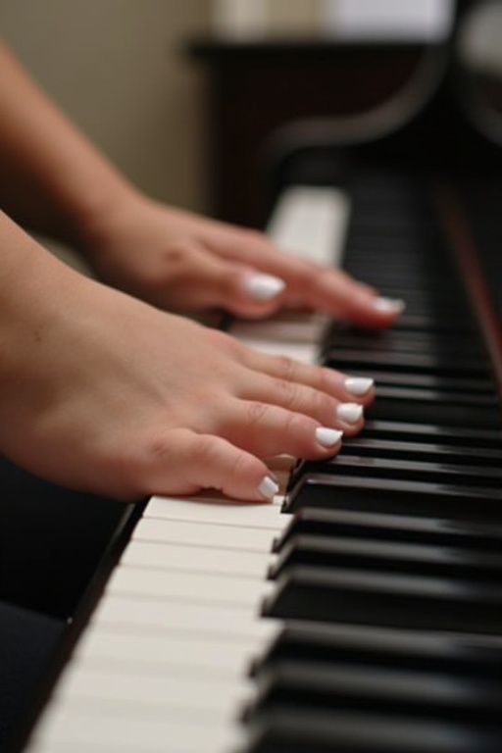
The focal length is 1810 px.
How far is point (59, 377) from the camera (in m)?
0.658
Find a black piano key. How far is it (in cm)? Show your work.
Location: (405, 362)
Edges: (325, 358), (485, 368)
Span in the image = sqrt((485 - 325)**2 + (368 - 358)**2) = 160 px
Physical span ~ 7.0 cm
Distance = focal length * physical span / span in the image = 1810 * 7.0 / 160 = 79.2 cm
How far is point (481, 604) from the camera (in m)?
0.579
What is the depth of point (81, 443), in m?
0.657
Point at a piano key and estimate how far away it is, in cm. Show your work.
Location: (156, 690)
Edges: (60, 682), (248, 696)
Span in the image = sqrt((248 - 60)**2 + (696 - 682)**2) = 189 px
Physical span ~ 5.6 cm
Distance = focal length * physical span / span in the image = 1810 * 5.6 / 189 = 53.6 cm
